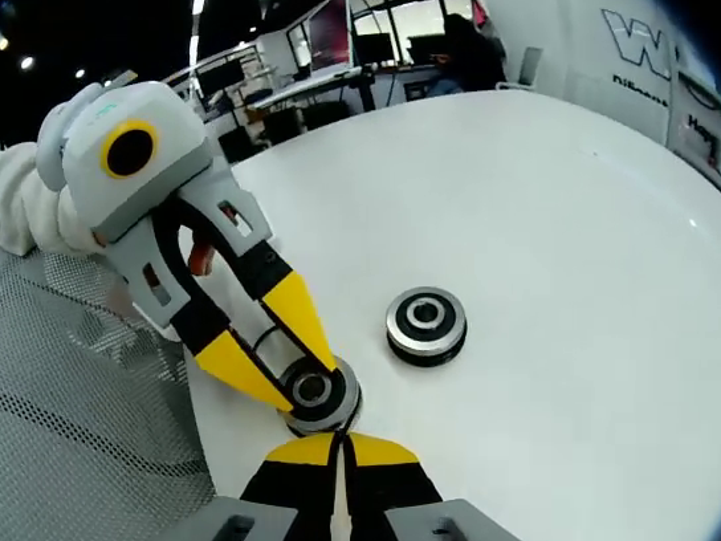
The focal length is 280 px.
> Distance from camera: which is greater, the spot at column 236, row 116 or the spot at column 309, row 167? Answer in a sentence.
The spot at column 236, row 116 sits farther back.
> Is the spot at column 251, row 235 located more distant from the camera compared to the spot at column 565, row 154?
no
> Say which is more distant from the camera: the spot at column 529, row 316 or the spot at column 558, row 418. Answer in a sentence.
The spot at column 529, row 316 lies farther out.
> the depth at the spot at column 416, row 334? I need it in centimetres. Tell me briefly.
13.4 cm or so.
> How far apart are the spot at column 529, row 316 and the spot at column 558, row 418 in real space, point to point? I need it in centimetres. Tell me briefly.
Somewhere around 6.5 cm.
